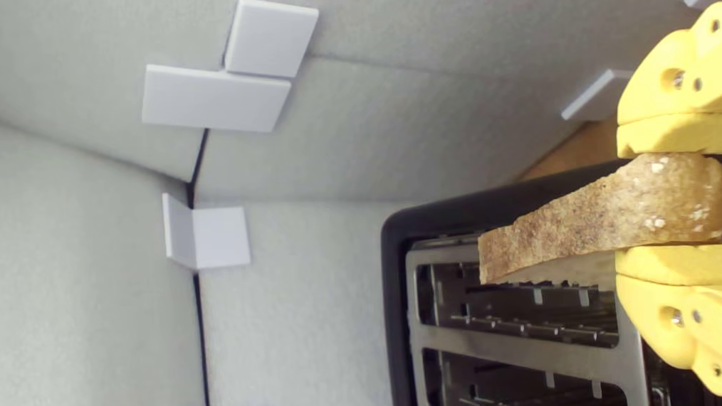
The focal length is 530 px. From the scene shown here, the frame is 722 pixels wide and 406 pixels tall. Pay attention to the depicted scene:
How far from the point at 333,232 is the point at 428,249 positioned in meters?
0.169

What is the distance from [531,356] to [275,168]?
305 millimetres

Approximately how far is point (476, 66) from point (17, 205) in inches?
15.24

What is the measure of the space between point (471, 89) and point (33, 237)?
388 mm

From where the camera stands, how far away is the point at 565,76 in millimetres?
518

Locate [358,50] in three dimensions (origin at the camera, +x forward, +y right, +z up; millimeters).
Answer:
(436, -2, 125)

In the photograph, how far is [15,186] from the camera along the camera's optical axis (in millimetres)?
385

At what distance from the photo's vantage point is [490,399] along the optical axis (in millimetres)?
466

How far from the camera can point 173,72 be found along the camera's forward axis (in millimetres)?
409

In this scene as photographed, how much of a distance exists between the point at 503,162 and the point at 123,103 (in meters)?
0.418

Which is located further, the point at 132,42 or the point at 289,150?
the point at 289,150

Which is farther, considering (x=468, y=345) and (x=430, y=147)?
(x=430, y=147)

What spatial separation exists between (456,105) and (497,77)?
0.045 meters

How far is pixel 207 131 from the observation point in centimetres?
47.7

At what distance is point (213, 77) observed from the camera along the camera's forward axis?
42.2 cm

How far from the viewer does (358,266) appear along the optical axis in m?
0.597

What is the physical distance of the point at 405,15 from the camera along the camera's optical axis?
1.366ft

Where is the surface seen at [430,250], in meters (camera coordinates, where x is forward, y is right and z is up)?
(0.457, 0.059, -0.041)

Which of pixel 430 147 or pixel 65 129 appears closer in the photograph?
pixel 65 129

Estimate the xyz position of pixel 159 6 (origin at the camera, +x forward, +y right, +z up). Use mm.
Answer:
(364, -139, 136)

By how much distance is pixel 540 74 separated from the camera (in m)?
0.509
